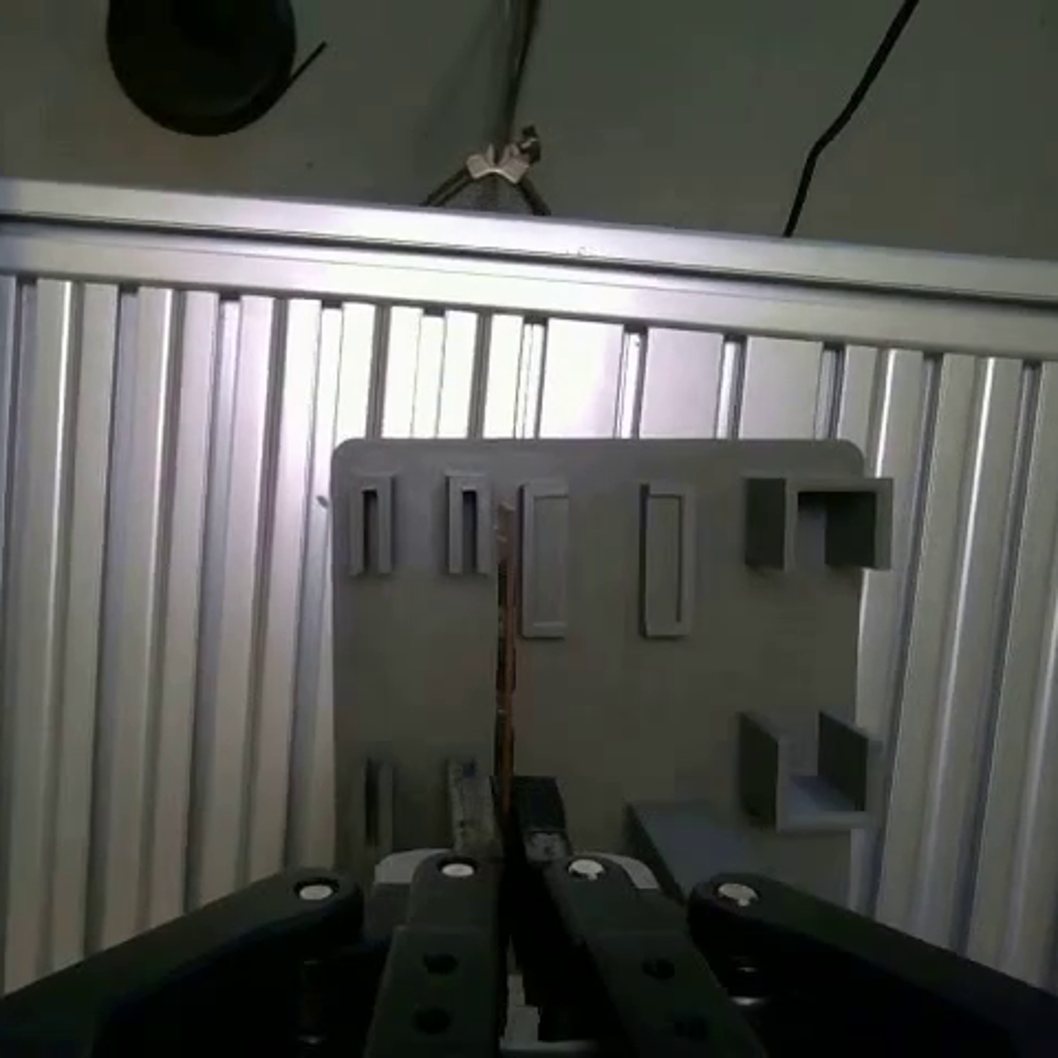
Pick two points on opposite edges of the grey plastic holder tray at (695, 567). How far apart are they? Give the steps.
Actual size ≈ 20.4 cm
Edge pixels: (336, 667), (854, 667)
Apparent size = 854 − 336 = 518 px
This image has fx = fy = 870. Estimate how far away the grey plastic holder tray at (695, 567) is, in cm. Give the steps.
Depth = focal length × actual size ÷ apparent size = 870 × 20.4 ÷ 518 = 34.3 cm
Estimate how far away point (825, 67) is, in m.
1.124
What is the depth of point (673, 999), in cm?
8.5
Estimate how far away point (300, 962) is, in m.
0.102
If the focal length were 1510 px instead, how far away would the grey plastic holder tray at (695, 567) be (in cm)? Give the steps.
Depth = focal length × actual size ÷ apparent size = 1510 × 20.4 ÷ 518 = 59.5 cm
